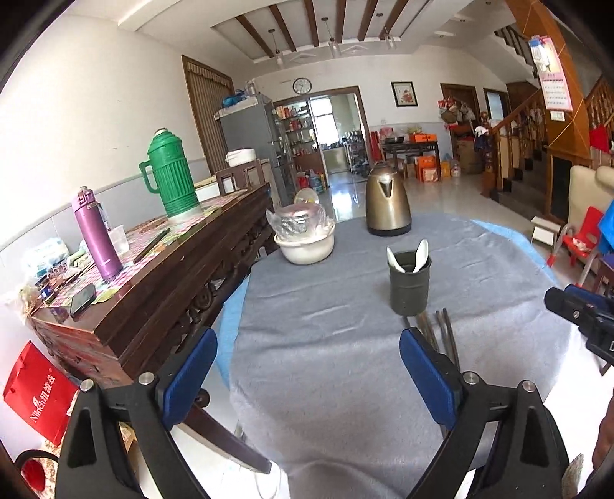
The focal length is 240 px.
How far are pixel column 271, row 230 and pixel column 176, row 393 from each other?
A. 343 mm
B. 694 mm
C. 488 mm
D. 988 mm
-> D. 988 mm
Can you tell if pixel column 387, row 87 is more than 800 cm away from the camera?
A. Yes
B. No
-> B. No
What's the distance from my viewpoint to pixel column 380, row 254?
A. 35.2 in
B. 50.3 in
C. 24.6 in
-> C. 24.6 in
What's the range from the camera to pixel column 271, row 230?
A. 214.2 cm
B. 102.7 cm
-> B. 102.7 cm
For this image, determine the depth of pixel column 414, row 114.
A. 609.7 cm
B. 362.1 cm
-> B. 362.1 cm
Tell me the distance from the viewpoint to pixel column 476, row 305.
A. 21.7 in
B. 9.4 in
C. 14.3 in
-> C. 14.3 in
